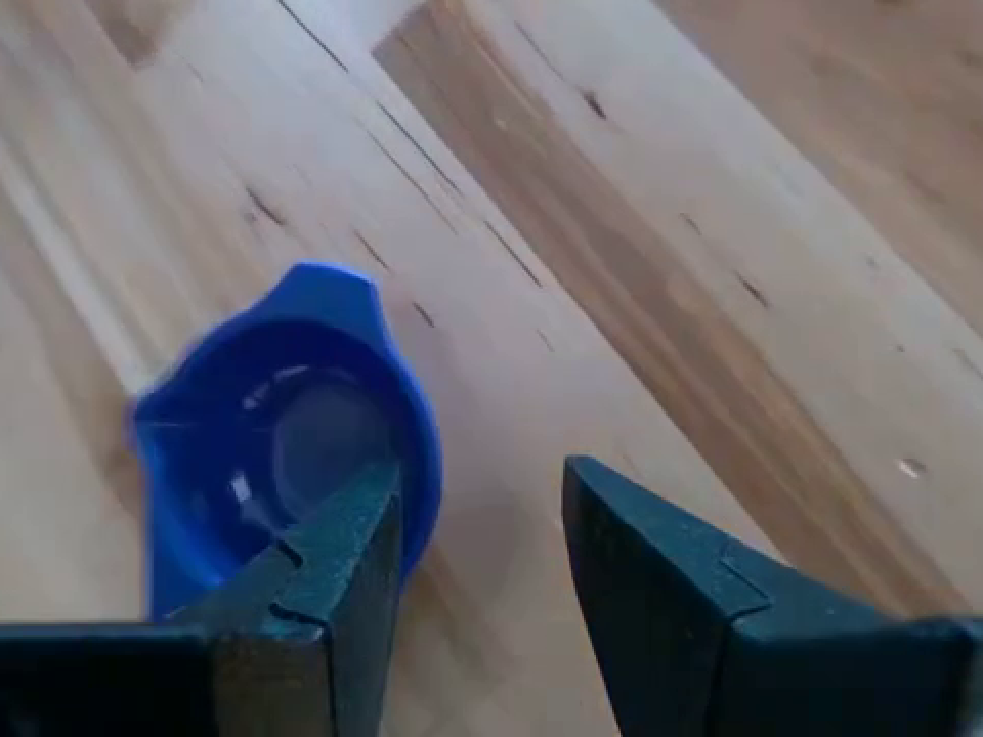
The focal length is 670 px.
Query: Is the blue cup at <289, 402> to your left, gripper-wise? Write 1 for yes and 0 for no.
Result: 1
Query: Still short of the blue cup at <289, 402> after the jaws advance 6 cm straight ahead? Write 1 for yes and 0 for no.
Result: 0
